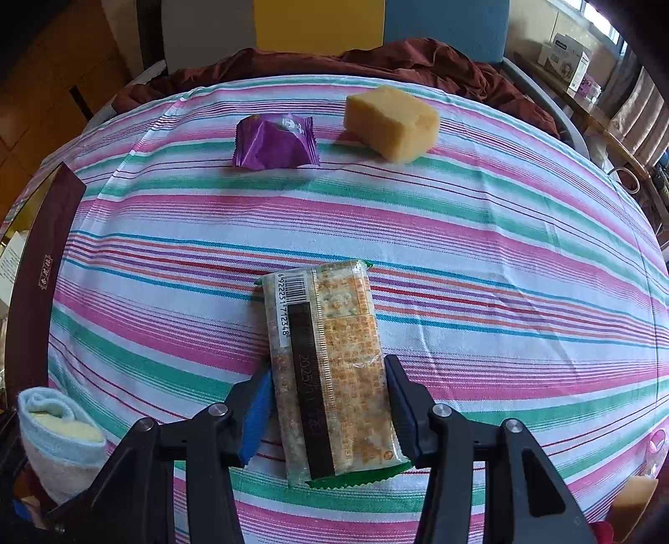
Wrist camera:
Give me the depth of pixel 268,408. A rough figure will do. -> 10 centimeters.
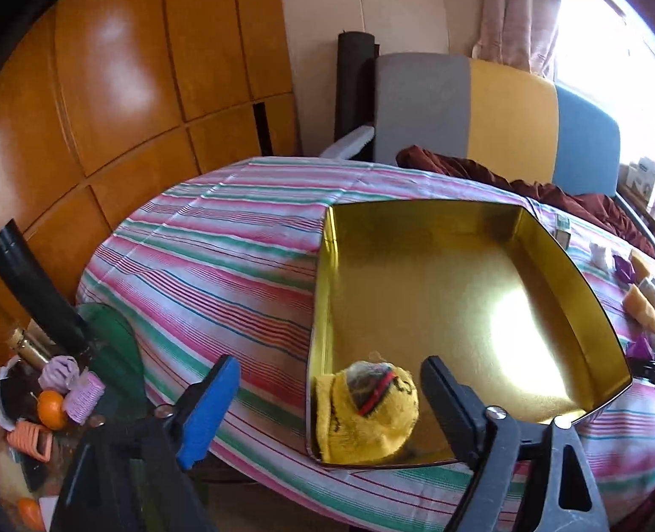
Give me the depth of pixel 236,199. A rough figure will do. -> 49 centimeters.
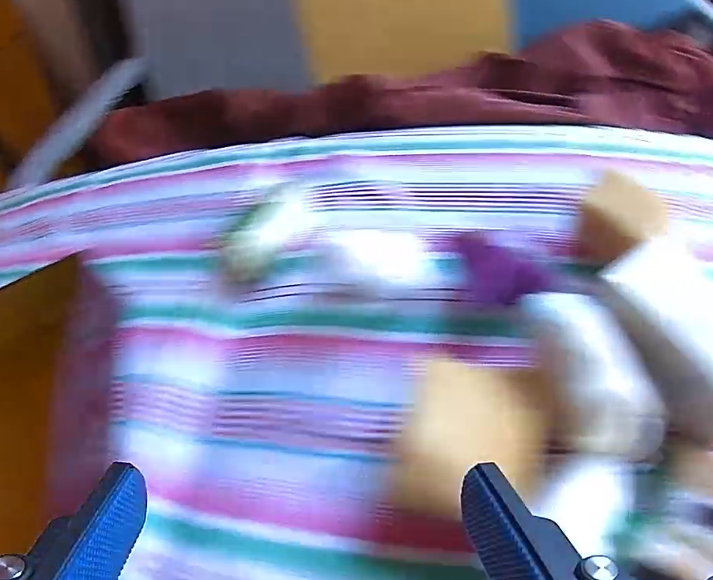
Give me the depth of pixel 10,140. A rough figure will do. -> 102 centimeters.
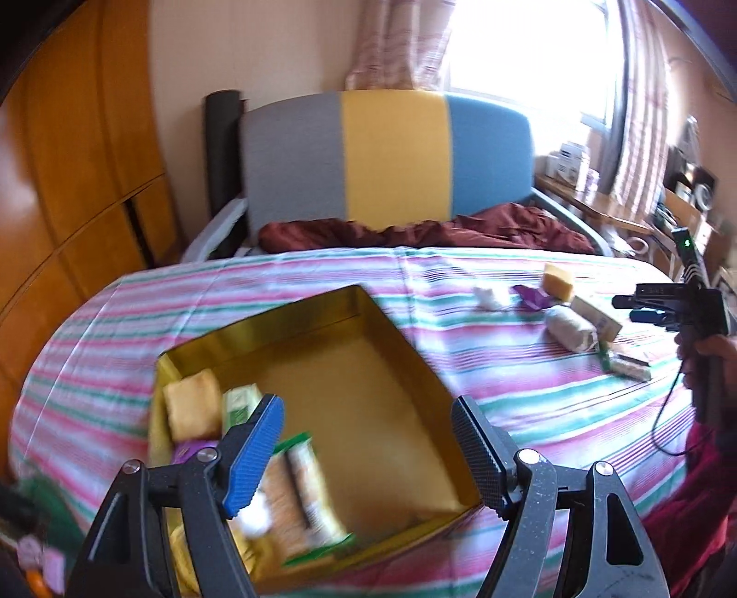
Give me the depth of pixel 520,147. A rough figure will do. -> 83 centimeters.
